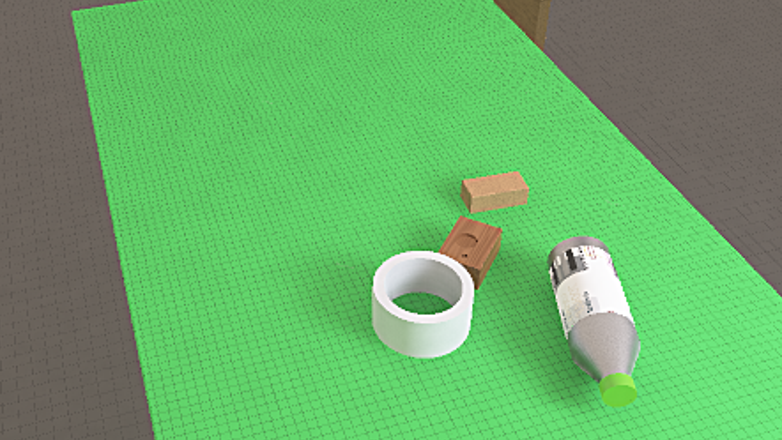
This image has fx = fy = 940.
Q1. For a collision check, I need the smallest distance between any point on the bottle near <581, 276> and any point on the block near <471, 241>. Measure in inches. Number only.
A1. 2.2

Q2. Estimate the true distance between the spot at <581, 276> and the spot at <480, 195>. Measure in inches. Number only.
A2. 7.2

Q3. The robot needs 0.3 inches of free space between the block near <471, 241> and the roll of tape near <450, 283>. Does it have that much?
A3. Yep.

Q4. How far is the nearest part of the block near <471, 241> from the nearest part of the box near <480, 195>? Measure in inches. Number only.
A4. 1.6

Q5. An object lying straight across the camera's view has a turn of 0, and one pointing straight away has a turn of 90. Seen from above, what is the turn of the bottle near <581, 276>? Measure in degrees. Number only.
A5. 87

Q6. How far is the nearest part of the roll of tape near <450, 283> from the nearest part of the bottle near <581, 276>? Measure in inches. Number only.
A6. 3.2

